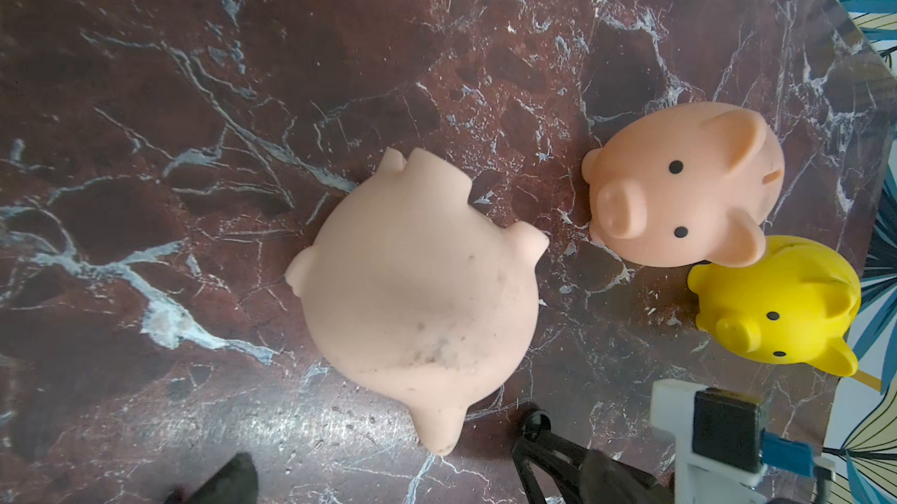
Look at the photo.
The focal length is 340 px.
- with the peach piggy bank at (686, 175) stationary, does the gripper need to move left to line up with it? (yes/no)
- No.
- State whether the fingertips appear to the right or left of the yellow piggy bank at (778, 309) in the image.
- Left.
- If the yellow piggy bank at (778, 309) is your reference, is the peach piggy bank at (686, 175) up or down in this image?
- Up.
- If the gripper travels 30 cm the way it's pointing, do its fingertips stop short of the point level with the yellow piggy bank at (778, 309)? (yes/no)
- No.
